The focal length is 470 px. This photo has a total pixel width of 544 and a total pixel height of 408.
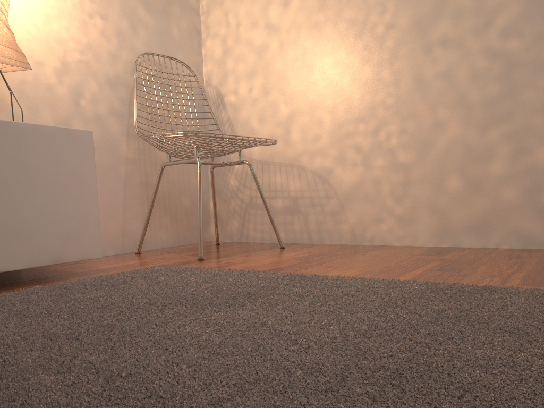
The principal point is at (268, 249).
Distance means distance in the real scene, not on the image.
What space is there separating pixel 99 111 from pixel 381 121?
1.18 m

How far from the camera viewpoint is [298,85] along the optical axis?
7.13ft

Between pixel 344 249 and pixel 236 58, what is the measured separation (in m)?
1.16

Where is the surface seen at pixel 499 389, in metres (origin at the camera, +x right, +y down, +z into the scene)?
(0.22, 0.13, 0.45)

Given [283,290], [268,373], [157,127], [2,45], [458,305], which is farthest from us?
[157,127]

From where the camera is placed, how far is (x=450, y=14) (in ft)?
5.84

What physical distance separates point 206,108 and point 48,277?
1386 millimetres

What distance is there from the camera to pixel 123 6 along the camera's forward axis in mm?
2051

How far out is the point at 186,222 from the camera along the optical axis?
241 centimetres

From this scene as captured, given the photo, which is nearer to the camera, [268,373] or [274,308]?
[268,373]

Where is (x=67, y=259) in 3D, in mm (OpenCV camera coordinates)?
(-585, 29, 1366)

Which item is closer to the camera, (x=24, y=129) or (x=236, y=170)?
(x=24, y=129)

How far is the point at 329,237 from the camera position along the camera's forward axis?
7.11 feet

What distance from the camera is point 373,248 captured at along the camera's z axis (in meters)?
1.92

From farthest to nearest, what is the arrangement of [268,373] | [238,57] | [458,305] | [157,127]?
[238,57] → [157,127] → [458,305] → [268,373]

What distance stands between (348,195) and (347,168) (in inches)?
4.7

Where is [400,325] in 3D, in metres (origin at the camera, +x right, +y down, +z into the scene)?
(0.19, 0.11, 0.69)

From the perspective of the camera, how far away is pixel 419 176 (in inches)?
75.1

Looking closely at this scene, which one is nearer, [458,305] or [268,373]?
[268,373]

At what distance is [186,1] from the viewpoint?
2.37m

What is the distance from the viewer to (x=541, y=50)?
1.63 metres

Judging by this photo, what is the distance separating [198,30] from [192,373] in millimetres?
2329

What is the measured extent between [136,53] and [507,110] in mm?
1567
